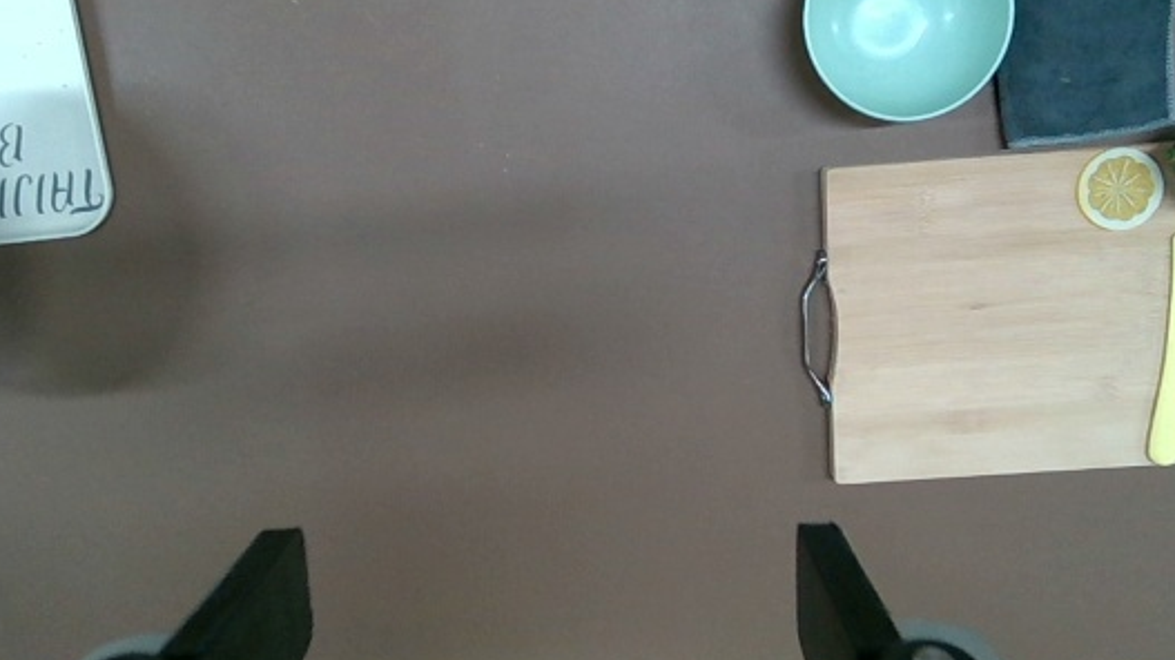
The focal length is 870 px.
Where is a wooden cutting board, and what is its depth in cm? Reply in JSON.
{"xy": [999, 324], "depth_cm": 61.8}
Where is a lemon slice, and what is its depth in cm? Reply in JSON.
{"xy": [1120, 186], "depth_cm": 59.6}
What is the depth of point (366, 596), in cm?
67.8
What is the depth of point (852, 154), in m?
0.612
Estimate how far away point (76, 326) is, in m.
0.646
